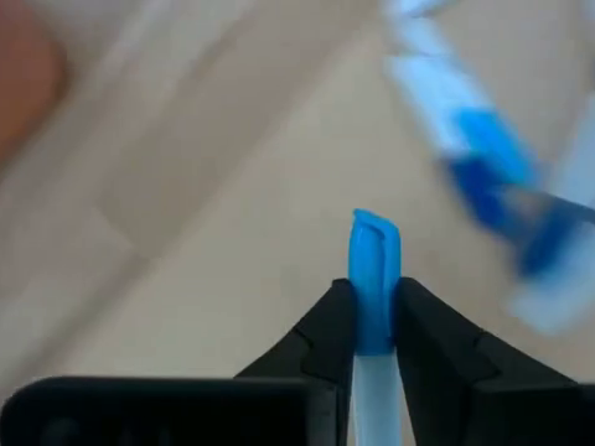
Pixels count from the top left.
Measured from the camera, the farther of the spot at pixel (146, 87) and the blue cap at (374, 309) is the spot at pixel (146, 87).
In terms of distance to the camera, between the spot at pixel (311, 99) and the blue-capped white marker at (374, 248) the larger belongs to the spot at pixel (311, 99).
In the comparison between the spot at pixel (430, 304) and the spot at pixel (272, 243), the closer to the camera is the spot at pixel (430, 304).
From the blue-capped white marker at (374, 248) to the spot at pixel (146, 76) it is 0.148 meters.
